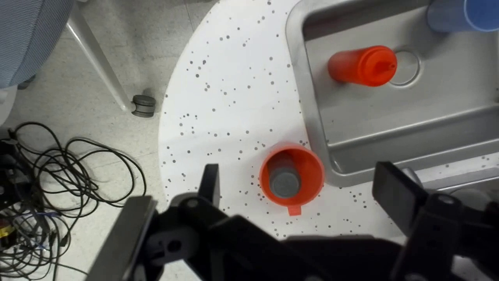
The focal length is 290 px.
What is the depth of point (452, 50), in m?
0.301
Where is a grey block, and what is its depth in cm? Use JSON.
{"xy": [285, 184], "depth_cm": 22.7}
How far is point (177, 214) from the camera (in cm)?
11.0
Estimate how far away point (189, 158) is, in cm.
28.9
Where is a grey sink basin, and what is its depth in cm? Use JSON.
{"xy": [312, 109], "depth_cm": 25.9}
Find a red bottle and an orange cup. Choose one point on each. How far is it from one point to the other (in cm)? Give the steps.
Red bottle: pixel (360, 66), depth ~ 23.3 cm
Orange cup: pixel (310, 171), depth ~ 24.3 cm
Offset across the image ~ 9.6 cm
Depth offset = 24.3 - 23.3 = 1.0 cm
Total distance = sqrt(offset across the image**2 + depth offset**2) = sqrt(9.6**2 + 1.0**2) = 9.7 cm
